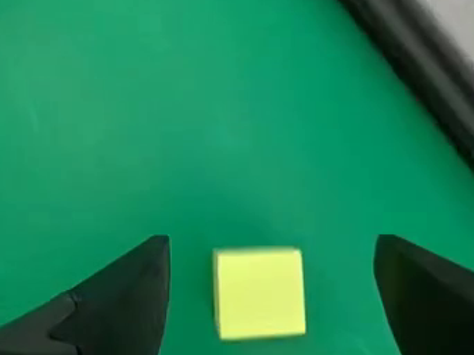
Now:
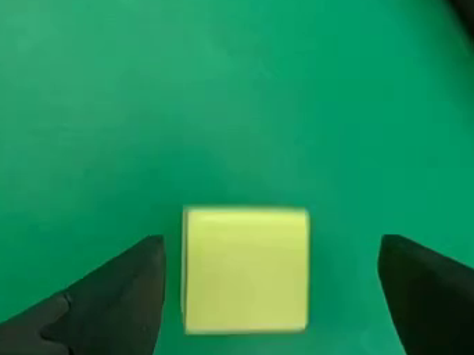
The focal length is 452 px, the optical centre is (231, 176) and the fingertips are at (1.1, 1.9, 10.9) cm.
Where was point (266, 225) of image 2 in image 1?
[272, 258]
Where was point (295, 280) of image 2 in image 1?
[294, 297]
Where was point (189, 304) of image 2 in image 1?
[220, 317]
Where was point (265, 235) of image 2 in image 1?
[271, 265]
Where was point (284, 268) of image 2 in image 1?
[286, 288]
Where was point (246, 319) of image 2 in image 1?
[261, 327]
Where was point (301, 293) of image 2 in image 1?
[300, 305]
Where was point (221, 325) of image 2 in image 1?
[244, 332]
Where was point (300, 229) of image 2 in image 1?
[296, 260]
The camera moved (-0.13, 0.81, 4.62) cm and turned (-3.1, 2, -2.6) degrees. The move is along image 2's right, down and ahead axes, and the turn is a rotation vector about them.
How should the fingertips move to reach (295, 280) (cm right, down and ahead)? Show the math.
Match in image 1: (294, 297)
Lens distortion: small
Without the rotation = (294, 297) rotated by (3.1, -2, 2.6) degrees = (272, 273)
Parallax in x = 272 - 295 = -23 px
Pixels from centre = 272 - 231 = 41 px
Depth = (focal length · move right - pixels from centre · move ahead) / parallax = (452 · (-0.13) - 41 · 4.62) / (-23) = (-58.76 - 189.42) / (-23) = -248.18 / (-23) = 10.8 cm
Right of the camera = (x - centre x) · depth / focal length = (295 - 231) · 10.8 / 452 = 1.5 cm
Down from the camera = (y - centre y) · depth / focal length = (280 - 176) · 10.8 / 452 = 2.5 cm
From the fingertips = (right, down, depth) - fingertips = (1.5, 2.5, 10.8) - (1.1, 1.9, 10.9) = (0.4, 0.6, -0.1) cm
Would closing now pinch that exact spot? yes
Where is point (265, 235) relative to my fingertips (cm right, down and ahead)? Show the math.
Match in image 1: (271, 265)
Lens distortion: small
Without the rotation = (271, 265) rotated by (3.1, -2, 2.6) degrees = (251, 241)
Parallax in x = 251 - 265 = -14 px
Pixels from centre = 251 - 231 = 20 px
Depth = (focal length · move right - pixels from centre · move ahead) / parallax = (452 · (-0.13) - 20 · 4.62) / (-14) = (-58.76 - 92.4) / (-14) = -151.16 / (-14) = 10.8 cm
Right of the camera = (x - centre x) · depth / focal length = (265 - 231) · 10.8 / 452 = 0.8 cm
Down from the camera = (y - centre y) · depth / focal length = (235 - 176) · 10.8 / 452 = 1.4 cm
From the fingertips = (right, down, depth) - fingertips = (0.8, 1.4, 10.8) - (1.1, 1.9, 10.9) = (-0.3, -0.5, -0.1) cm
Would closing now pinch that exact spot? yes
